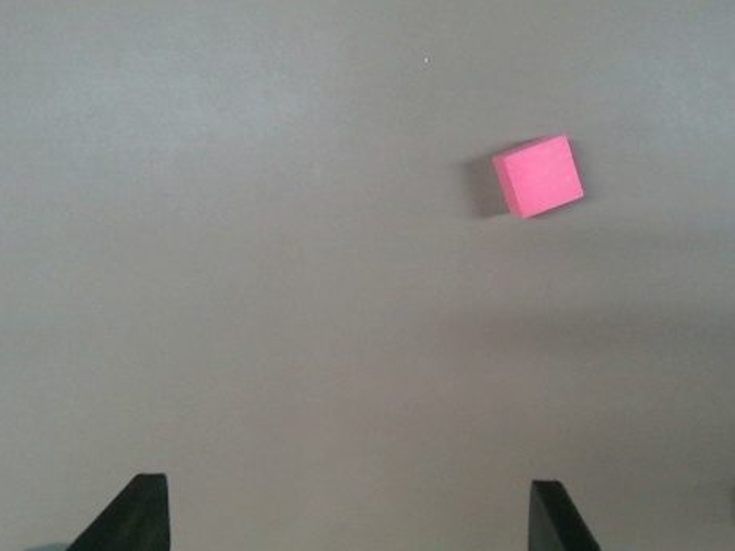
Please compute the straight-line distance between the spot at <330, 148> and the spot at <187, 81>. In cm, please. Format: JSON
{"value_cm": 15.2}
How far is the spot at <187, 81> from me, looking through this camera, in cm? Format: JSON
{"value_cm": 60.4}
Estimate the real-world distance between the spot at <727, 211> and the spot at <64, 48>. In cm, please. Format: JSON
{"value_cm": 67.8}
